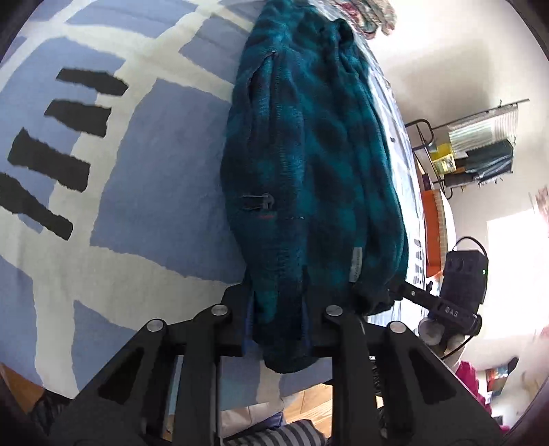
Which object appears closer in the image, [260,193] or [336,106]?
[260,193]

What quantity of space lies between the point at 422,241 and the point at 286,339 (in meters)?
0.477

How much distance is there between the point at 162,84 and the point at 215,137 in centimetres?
6.1

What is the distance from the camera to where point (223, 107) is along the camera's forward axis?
0.149 metres

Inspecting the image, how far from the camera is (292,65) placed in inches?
6.63

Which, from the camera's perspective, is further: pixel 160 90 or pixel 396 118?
pixel 396 118

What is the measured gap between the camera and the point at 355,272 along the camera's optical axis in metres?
0.160

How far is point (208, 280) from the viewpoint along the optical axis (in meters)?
0.121

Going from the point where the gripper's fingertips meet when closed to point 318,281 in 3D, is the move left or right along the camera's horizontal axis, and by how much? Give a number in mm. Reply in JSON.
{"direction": "right", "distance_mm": 32}

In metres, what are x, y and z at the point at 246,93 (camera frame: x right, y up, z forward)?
(-0.021, 0.090, 0.131)

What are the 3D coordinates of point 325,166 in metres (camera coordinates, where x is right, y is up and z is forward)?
(0.042, 0.044, 0.169)

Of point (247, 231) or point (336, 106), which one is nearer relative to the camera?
point (247, 231)

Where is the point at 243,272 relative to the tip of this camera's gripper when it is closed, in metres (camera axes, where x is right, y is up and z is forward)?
(-0.021, 0.001, 0.005)

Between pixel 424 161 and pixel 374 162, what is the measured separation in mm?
2547

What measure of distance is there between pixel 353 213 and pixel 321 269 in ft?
0.180

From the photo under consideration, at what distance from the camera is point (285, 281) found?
10.4cm

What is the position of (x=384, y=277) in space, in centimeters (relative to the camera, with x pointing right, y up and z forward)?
(9.1, -4.8, 15.6)

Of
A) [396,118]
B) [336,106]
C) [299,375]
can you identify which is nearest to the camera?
[299,375]

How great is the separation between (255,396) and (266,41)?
1.026 feet

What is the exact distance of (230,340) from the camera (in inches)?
2.63

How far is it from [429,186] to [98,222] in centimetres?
223.2

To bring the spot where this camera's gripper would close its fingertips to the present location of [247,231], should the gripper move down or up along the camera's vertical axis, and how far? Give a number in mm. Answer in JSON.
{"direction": "up", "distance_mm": 28}

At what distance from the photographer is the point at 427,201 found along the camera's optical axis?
60.50 inches

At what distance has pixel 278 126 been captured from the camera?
0.406 ft

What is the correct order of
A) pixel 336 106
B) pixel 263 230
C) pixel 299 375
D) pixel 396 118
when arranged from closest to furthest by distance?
pixel 263 230
pixel 299 375
pixel 336 106
pixel 396 118

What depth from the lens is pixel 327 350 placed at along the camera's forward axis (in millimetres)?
65

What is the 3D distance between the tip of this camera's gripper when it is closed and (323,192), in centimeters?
7.5
